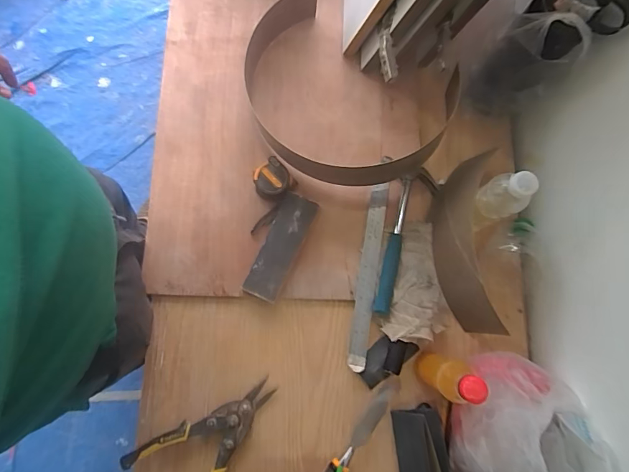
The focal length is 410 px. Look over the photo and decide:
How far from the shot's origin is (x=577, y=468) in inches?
21.53

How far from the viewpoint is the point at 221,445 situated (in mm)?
610

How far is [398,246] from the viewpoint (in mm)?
670

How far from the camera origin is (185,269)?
65.5cm

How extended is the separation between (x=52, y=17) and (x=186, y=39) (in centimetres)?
107.2

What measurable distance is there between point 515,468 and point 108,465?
1.092m

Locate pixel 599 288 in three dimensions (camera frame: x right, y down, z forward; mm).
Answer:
(395, 72, 593)

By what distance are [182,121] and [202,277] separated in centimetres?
27.5

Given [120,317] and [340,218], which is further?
[340,218]

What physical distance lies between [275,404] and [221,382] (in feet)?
0.292

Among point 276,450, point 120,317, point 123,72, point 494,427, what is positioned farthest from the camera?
point 123,72

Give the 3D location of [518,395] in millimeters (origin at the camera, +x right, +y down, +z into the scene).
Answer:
(265, 208, 555)

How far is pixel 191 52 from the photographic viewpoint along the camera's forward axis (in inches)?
28.66

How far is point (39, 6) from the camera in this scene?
55.87 inches

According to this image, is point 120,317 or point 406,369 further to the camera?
point 406,369

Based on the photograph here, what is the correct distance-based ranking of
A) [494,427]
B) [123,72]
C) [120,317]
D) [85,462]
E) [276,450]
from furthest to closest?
1. [123,72]
2. [85,462]
3. [276,450]
4. [494,427]
5. [120,317]

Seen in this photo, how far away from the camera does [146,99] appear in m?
1.363

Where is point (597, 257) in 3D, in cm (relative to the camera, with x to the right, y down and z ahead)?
(39.6, 2.9, 60.0)

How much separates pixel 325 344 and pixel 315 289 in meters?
0.087

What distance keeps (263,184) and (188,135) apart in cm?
16.7

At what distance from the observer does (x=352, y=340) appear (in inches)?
25.13

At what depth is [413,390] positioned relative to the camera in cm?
64.3

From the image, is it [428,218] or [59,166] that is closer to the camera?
[59,166]
